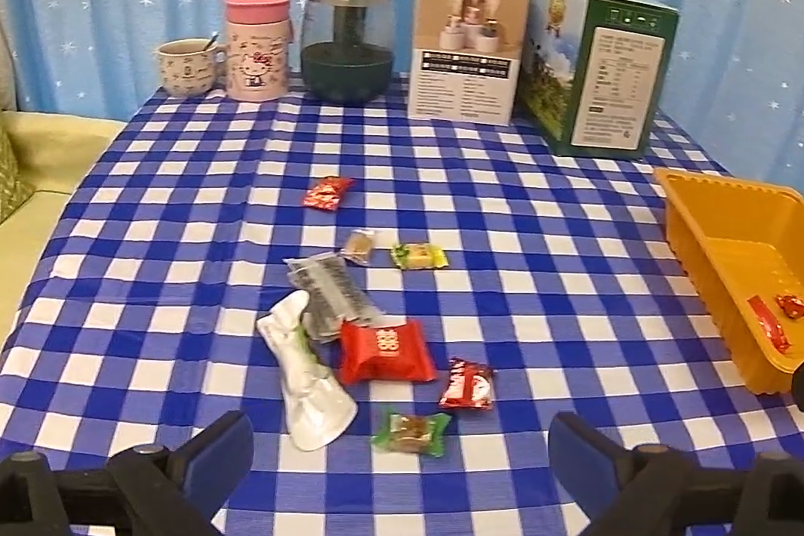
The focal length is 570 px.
> Which one is the better candidate to cover up the other by being placed over it, the dark green jar or the small red candy at <469, 389>?
The dark green jar
> If you extend the line from the dark green jar through the small red candy at <469, 389> beyond the small red candy at <469, 389>, does it keep heading left or right horizontally?
Right
> Split the photo with one vertical cut so the dark green jar and the small red candy at <469, 389> land in different parts: is the dark green jar in the left or right part?
Left
> Is it a mistake to think the small red candy at <469, 389> is smaller in real life than the dark green jar?
No
